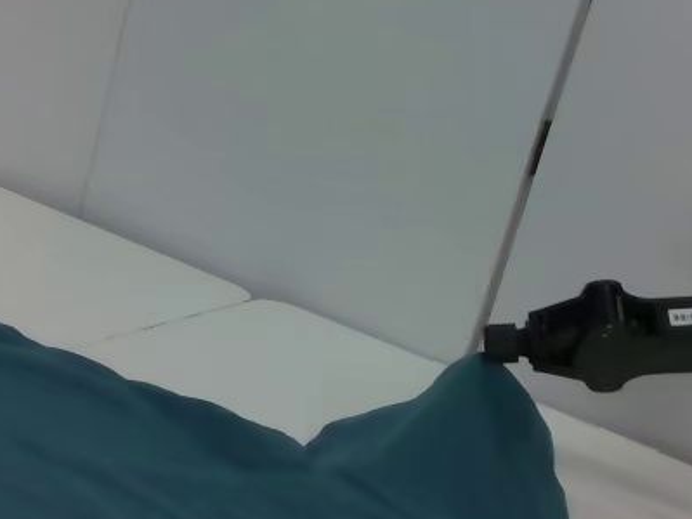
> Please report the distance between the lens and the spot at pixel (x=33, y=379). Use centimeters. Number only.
56.7
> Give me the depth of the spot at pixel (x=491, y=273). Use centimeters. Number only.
82.4
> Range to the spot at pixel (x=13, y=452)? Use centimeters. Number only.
48.4
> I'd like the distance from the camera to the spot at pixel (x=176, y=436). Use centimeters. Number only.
54.9
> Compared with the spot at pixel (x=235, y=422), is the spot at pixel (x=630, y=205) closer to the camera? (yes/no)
no
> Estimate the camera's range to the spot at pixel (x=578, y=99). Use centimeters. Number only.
78.1
